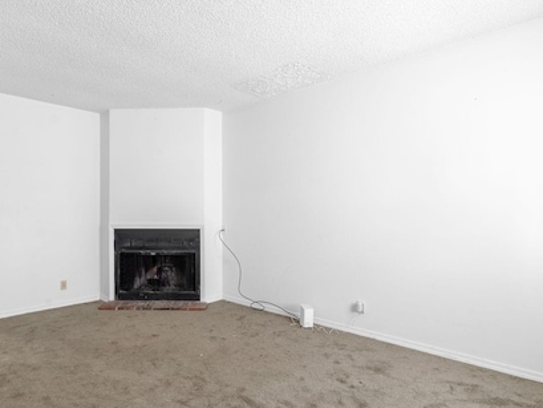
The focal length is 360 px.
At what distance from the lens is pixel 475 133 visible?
286cm

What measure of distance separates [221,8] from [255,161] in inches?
83.8

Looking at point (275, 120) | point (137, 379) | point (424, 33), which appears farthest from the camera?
point (275, 120)

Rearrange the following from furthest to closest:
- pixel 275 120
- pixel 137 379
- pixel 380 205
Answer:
pixel 275 120
pixel 380 205
pixel 137 379

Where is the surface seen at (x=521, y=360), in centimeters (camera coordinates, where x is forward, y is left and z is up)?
(268, -167, -107)

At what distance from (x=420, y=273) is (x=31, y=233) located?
3939 millimetres

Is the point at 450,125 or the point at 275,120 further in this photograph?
the point at 275,120

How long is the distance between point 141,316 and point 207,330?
2.75 feet

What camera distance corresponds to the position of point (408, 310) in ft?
10.2

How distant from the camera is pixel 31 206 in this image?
367cm

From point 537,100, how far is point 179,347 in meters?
3.13

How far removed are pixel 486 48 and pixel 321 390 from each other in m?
2.64

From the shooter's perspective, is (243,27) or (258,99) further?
(258,99)

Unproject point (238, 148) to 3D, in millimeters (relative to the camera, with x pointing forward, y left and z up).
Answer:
(4387, 439, 688)

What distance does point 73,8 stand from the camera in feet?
6.80

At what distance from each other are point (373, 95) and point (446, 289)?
68.0 inches

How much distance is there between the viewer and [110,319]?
348 cm

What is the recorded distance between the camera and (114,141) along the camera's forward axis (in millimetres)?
4172

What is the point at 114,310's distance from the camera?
3798 millimetres

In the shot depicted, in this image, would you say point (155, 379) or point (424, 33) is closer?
point (155, 379)

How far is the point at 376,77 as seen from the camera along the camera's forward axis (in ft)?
10.9

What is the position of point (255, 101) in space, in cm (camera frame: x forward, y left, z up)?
(415, 21, 118)

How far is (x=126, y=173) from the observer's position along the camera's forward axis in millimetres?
4178
